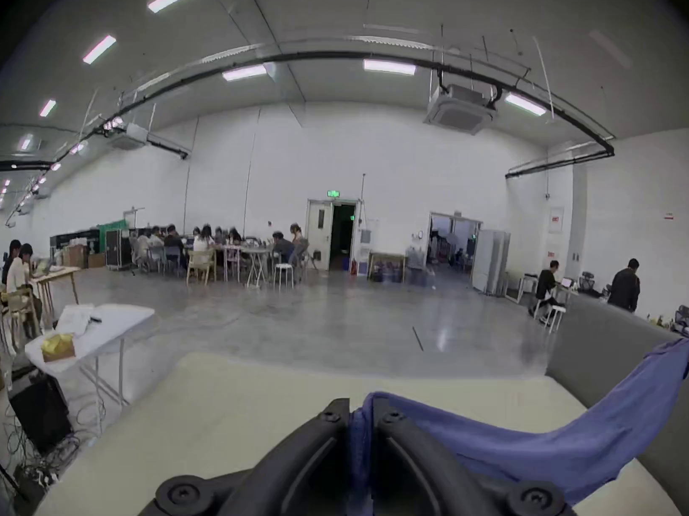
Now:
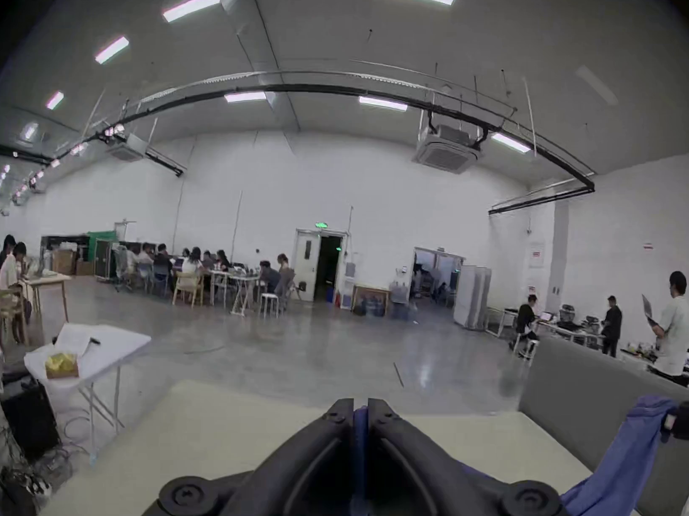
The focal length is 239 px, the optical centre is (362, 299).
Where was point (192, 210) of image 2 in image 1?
[200, 190]
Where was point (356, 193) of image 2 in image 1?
[367, 159]
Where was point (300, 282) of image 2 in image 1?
[314, 252]
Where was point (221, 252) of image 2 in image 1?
[232, 229]
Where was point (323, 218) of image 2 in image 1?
[335, 187]
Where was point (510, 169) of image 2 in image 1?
[527, 131]
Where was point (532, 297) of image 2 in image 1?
[554, 263]
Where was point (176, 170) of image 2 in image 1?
[181, 153]
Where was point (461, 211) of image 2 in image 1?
[476, 174]
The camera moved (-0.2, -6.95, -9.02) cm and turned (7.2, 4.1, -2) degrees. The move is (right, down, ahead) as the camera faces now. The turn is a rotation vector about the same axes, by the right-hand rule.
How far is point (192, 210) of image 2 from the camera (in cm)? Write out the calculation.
In image 1: (200, 190)
Lens distortion: too large to triangulate
Depth by eye ≈ 629.5 cm
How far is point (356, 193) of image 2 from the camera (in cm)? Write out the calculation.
In image 1: (367, 159)
Lens distortion: too large to triangulate
Depth by eye ≈ 675.4 cm
